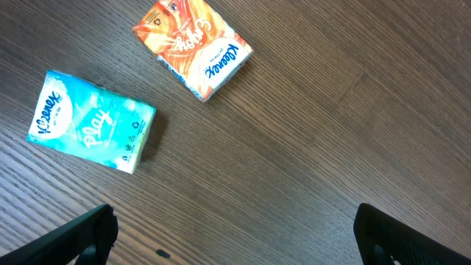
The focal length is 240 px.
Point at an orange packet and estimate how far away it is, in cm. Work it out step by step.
Location: (184, 32)
Endpoints: (167, 66), (219, 14)
Size in pixels = sqrt((219 - 167)^2 + (66 - 14)^2) = 74 px
Real size ≈ 5.2 cm
Distance from the camera = focal length * real size / size in pixels = 240 * 5.2 / 74 = 16.9 cm
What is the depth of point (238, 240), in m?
0.22
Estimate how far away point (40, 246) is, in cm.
6.3
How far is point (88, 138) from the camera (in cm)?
16.2
